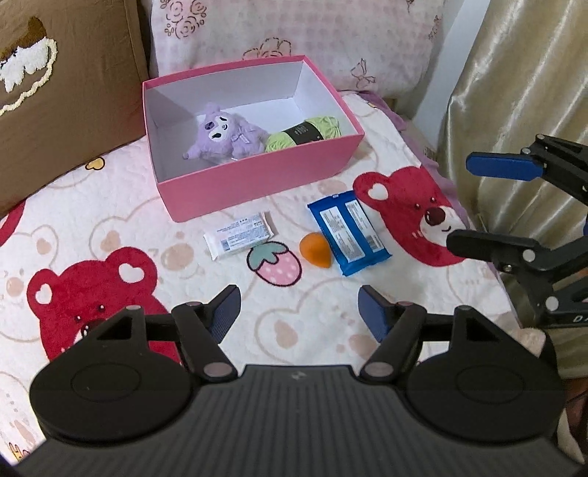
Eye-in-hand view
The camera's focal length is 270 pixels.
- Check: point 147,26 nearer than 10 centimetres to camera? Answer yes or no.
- no
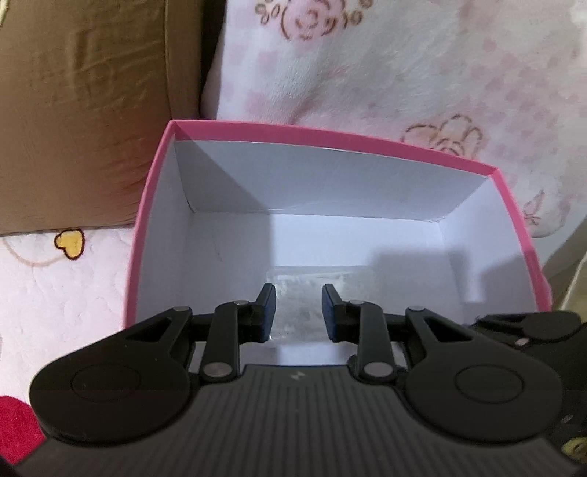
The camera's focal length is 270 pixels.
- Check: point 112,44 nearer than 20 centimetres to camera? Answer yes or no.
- yes
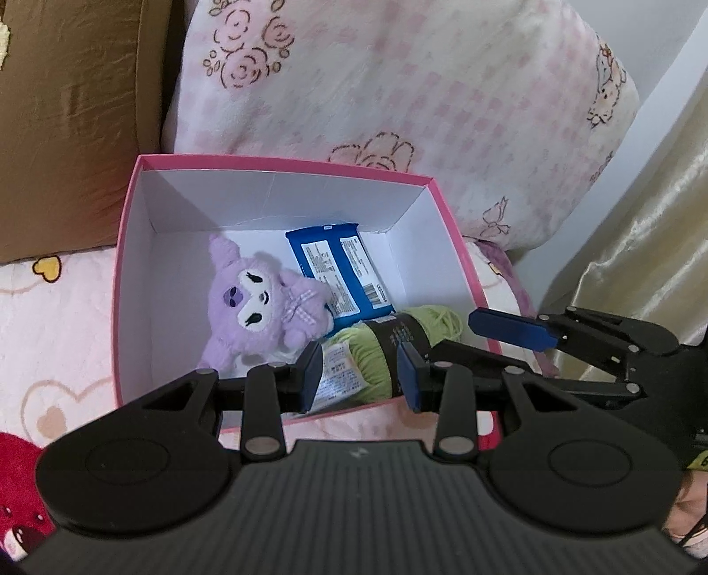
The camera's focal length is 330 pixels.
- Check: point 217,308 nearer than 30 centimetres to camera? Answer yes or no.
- yes
